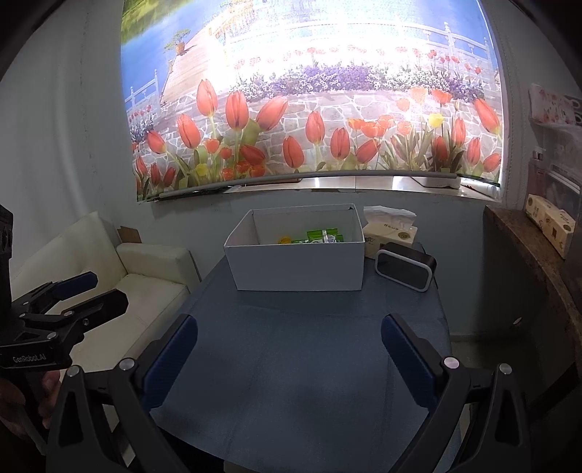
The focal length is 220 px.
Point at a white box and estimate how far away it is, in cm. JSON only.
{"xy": [261, 265], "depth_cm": 45.6}
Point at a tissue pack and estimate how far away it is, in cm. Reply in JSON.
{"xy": [378, 234], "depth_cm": 50.2}
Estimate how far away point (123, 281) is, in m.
1.06
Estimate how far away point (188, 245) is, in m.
1.00
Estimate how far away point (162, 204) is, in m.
0.93
